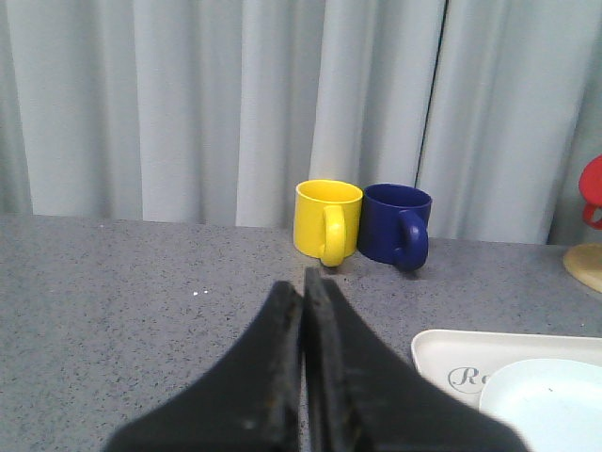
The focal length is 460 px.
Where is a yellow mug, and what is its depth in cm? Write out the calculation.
Location: (326, 204)
Endpoints: (295, 220), (357, 225)
Span in pixels = sqrt((357 - 295)**2 + (225 - 220)**2) = 62 px
Real span ~ 8.3 cm
Depth = focal length * real span / span in pixels = 460 * 8.3 / 62 = 61.6 cm
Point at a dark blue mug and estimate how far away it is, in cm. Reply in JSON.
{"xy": [396, 211], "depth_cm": 57.0}
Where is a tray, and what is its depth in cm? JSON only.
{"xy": [456, 360], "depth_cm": 42.9}
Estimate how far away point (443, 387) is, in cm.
39.6
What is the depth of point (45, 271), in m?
0.534
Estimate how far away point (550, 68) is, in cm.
59.8
